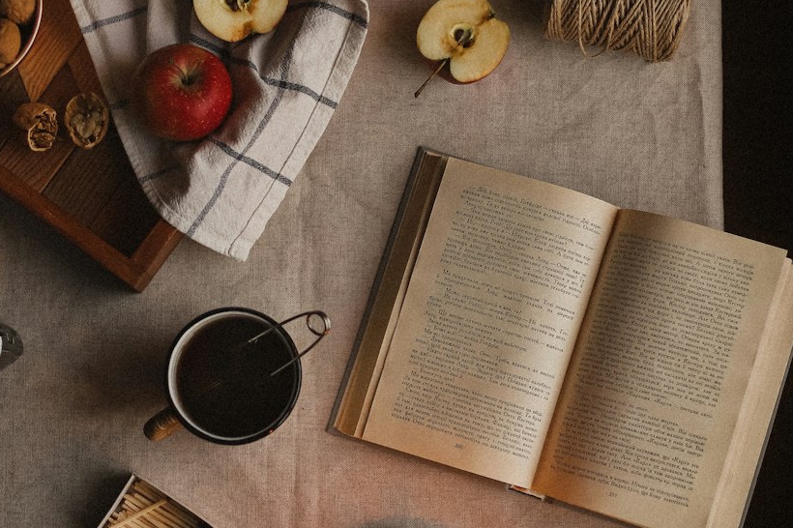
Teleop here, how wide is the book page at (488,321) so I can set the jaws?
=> My estimate is 11.5 centimetres.
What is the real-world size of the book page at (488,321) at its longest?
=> I'd put the book page at (488,321) at 19.7 centimetres.
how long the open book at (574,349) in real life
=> I'd put the open book at (574,349) at 27.6 centimetres.
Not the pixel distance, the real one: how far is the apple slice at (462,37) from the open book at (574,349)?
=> I'd say 22.1 centimetres.
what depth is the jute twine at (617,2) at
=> Roughly 92.9 centimetres from the viewpoint.
